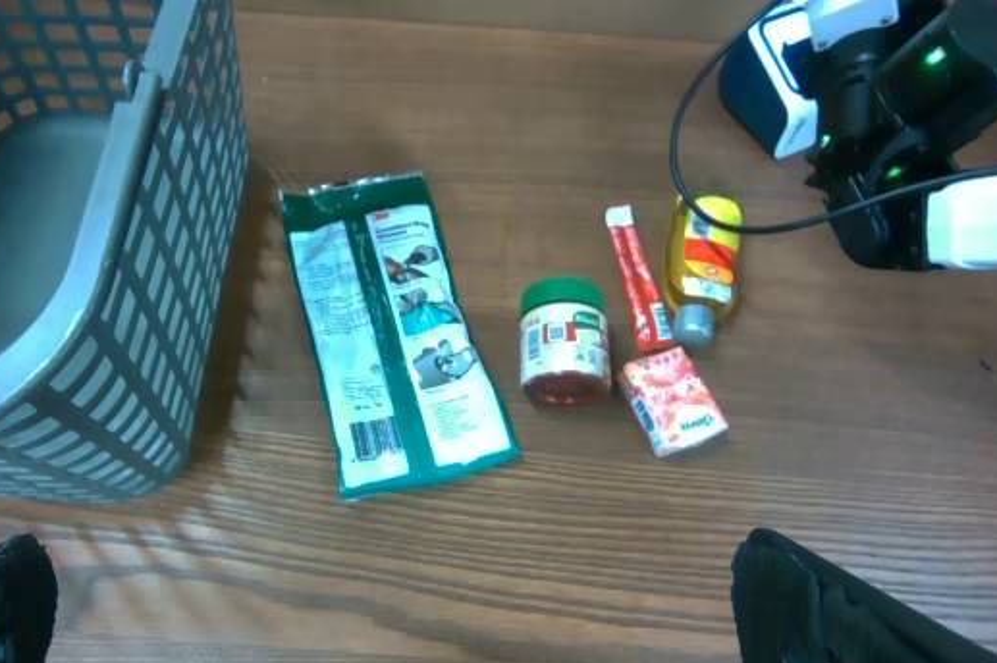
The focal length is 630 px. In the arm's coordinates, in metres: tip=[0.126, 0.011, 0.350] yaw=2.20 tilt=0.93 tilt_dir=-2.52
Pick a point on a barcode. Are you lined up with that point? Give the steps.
Barcode: pixel (375, 434)
Where the gripper would land if it went straight down: (392, 645)
Offset right in the picture ≈ -0.017 m
Offset up in the picture ≈ 0.145 m
Picture right, in the arm's axes = (cos(yaw), sin(yaw)) = (cos(2.20), sin(2.20)) = (-0.589, 0.808)
Picture up, in the arm's axes = (-sin(yaw), cos(yaw)) = (-0.808, -0.589)
Move = offset right × picture right + offset up × picture up = -0.017 × (-0.589, 0.808) + 0.145 × (-0.808, -0.589) = (-0.107, -0.099) m
Goal = tip + move = (0.126, 0.011) + (-0.107, -0.099) = (0.019, -0.088) m
Distance to move = √((-0.107)² + (-0.099)²) = 0.146 m
Lined up (within 0.02 m)? 0.146 ≥ 0.02, so no
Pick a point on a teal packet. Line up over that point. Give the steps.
Teal packet: pixel (413, 401)
Where the gripper would land if it went straight down: (392, 645)
Offset right in the picture ≈ 0.012 m
Offset up in the picture ≈ 0.172 m
Picture right, in the arm's axes = (cos(yaw), sin(yaw)) = (cos(2.20), sin(2.20)) = (-0.589, 0.808)
Picture up, in the arm's axes = (-sin(yaw), cos(yaw)) = (-0.808, -0.589)
Move = offset right × picture right + offset up × picture up = 0.012 × (-0.589, 0.808) + 0.172 × (-0.808, -0.589) = (-0.146, -0.092) m
Goal = tip + move = (0.126, 0.011) + (-0.146, -0.092) = (-0.020, -0.081) m
Distance to move = √((-0.146)² + (-0.092)²) = 0.173 m
Lined up before the move (within 0.02 m)? 0.173 ≥ 0.02, so no
